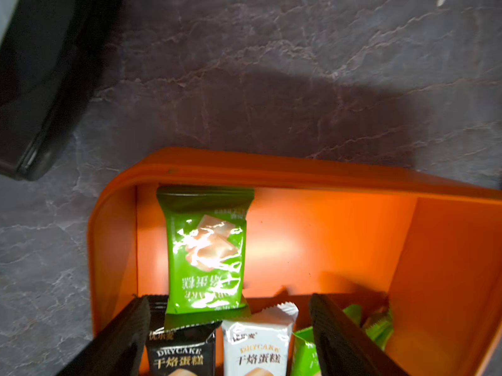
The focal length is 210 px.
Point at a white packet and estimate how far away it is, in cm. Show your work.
Location: (256, 336)
Opposite edges: (224, 339), (290, 339)
Apparent size = 290 - 224 = 66 px
Real size ≈ 4.5 cm
Depth = focal length × real size / apparent size = 210 × 4.5 / 66 = 14.3 cm
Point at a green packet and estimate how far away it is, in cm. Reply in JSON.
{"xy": [205, 212], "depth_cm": 11.2}
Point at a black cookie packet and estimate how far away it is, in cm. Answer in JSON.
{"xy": [180, 351], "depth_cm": 13.3}
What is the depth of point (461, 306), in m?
0.114
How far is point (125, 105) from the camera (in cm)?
11.1
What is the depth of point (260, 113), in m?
0.121
